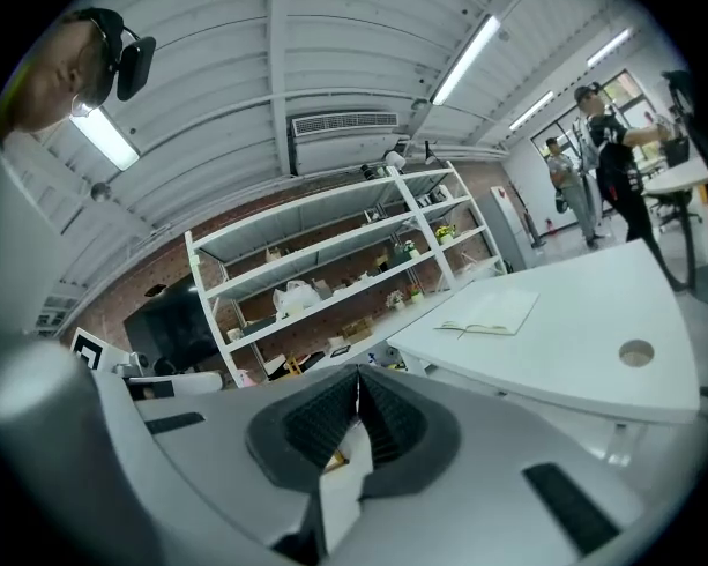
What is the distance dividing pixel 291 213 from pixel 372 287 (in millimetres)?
1184

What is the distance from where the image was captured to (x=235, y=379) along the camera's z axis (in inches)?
40.33

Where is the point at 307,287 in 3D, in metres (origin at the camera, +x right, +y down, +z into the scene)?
(-0.359, 0.032, 1.335)

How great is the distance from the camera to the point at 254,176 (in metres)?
1.887

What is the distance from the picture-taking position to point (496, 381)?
22.8cm

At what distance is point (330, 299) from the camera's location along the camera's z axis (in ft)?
4.171

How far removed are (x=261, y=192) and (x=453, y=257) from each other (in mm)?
2785

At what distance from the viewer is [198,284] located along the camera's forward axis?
105.7cm

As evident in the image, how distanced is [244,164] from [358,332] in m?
2.248

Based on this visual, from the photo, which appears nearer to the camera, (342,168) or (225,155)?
(225,155)

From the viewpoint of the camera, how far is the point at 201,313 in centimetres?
128.5

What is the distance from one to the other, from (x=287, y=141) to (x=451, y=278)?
217.2 centimetres

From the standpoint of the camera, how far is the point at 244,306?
167.6cm

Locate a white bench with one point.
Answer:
(587, 377)

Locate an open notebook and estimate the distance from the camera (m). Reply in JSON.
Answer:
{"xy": [489, 314], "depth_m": 0.442}

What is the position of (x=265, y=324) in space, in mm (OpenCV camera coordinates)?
(-672, 310, 1227)

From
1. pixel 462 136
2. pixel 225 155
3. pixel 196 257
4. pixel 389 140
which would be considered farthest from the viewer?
pixel 462 136

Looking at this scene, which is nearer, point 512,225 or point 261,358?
point 261,358

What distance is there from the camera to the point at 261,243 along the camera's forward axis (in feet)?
5.579
